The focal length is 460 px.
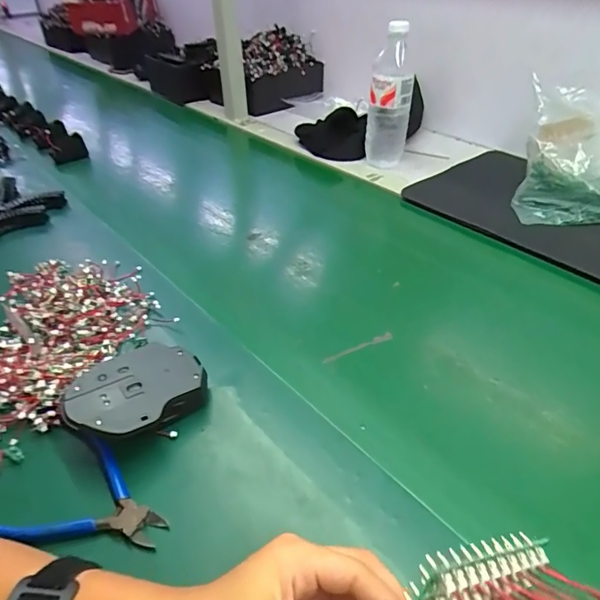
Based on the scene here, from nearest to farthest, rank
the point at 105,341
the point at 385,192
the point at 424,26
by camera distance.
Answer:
the point at 105,341
the point at 385,192
the point at 424,26

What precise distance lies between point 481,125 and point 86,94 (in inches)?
42.06

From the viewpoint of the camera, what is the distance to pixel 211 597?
0.24 m

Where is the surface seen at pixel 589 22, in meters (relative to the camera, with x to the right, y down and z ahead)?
(0.545, -0.522, 0.866)

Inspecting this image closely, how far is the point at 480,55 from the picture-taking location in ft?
3.19

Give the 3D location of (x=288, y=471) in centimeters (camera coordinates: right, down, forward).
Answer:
(-1.0, 13.8, 37.2)

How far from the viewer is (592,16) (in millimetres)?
858

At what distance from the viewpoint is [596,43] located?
87.7cm

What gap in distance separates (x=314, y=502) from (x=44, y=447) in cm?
23.6

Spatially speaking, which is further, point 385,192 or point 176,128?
point 176,128

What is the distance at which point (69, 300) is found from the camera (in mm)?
502

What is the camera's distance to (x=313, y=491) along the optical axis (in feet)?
1.16

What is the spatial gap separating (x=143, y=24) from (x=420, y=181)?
4.152ft

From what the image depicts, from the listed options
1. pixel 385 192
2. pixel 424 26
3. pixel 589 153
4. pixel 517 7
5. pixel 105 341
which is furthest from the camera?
pixel 424 26

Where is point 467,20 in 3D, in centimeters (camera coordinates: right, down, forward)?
(35.0, -58.4, 96.1)

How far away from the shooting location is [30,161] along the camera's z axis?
3.025 feet

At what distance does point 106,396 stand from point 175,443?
0.233 feet

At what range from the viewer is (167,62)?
45.35 inches

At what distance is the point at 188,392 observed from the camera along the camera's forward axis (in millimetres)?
398

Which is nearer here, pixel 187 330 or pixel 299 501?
pixel 299 501

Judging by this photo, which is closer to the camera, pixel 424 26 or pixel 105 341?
pixel 105 341

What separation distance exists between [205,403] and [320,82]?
1.01 m

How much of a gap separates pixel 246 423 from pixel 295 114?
0.90 m
